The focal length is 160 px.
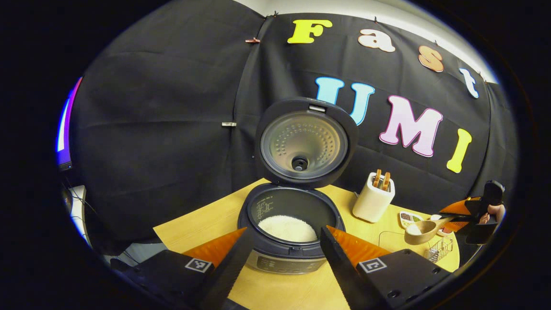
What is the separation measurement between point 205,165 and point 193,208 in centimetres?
33.9

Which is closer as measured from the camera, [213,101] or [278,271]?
[278,271]

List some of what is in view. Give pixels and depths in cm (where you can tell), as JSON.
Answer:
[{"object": "open cooker", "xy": [289, 223], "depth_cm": 39.3}, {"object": "spoon", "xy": [424, 229]}]

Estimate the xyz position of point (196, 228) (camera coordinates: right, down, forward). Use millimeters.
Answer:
(-241, 242, 365)

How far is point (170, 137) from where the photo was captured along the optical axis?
658 mm

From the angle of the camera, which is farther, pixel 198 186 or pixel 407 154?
pixel 198 186

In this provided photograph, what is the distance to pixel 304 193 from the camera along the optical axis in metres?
0.393

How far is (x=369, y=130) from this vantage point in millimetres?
653

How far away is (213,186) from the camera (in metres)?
0.983

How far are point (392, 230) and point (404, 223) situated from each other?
9.0 cm

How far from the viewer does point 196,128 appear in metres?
0.785

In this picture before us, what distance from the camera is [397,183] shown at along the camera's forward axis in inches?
23.35

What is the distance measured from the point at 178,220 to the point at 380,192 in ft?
2.239

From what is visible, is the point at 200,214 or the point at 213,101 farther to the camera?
the point at 213,101

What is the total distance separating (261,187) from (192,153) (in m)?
0.611

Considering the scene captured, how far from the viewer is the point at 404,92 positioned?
50.8 cm

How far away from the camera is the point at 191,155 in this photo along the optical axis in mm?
796

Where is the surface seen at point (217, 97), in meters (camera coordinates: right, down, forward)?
(-0.363, -0.399, 0.838)
